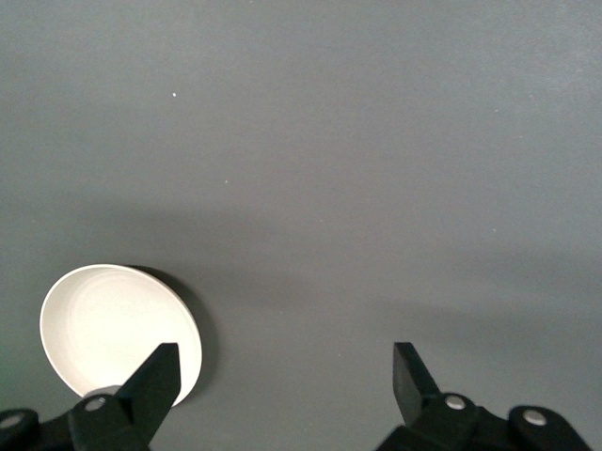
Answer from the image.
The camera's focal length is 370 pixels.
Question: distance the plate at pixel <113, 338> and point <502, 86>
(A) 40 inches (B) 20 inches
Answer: B

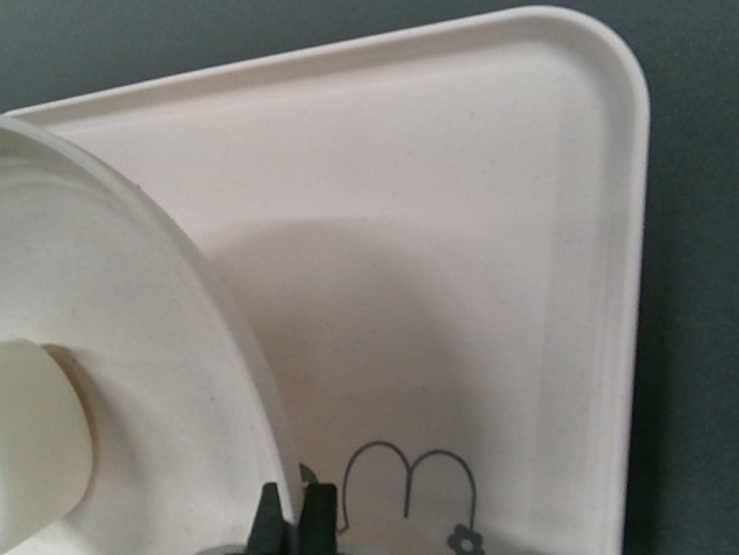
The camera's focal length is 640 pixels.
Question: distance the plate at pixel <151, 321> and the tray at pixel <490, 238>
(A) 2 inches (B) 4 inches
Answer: B

